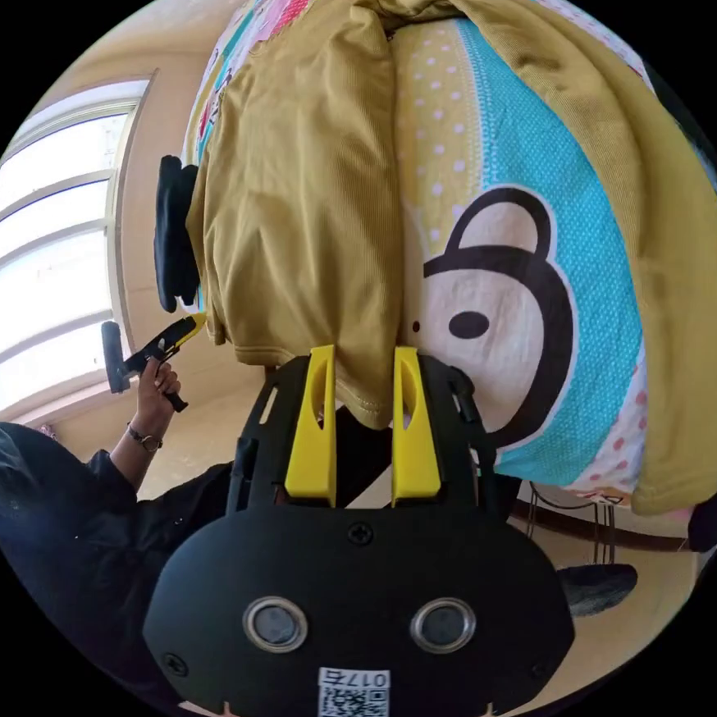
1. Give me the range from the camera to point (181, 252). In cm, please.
34 cm.
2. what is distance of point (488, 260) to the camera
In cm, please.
Maybe 9 cm.
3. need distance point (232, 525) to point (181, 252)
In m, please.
About 0.50 m.
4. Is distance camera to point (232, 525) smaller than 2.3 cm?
No.
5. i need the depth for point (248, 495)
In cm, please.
Close to 6 cm.
